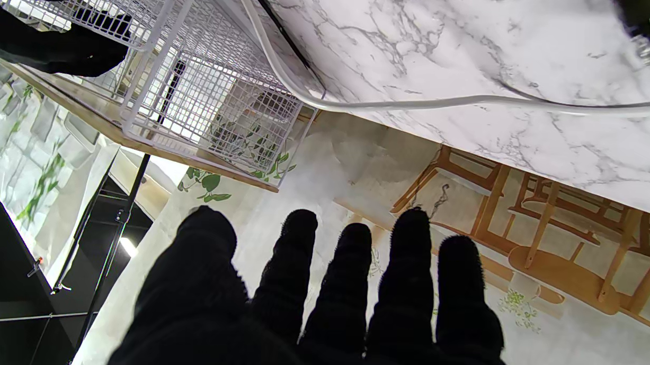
The segment joining the surface at (629, 218) and the surface at (518, 54) has a length of 57.6 centimetres.
The vector from the surface at (113, 307) to the surface at (503, 224) has a length of 111.9 centimetres.
The surface at (620, 254) and the surface at (82, 201) are 184.5 centimetres apart.
Weighing the surface at (82, 201) against the surface at (518, 54) for camera distance, the nearer is the surface at (518, 54).
The distance between the lens and the surface at (620, 254) is 51.0 centimetres.
From the lens, the surface at (629, 218) is about 53.6 centimetres away.
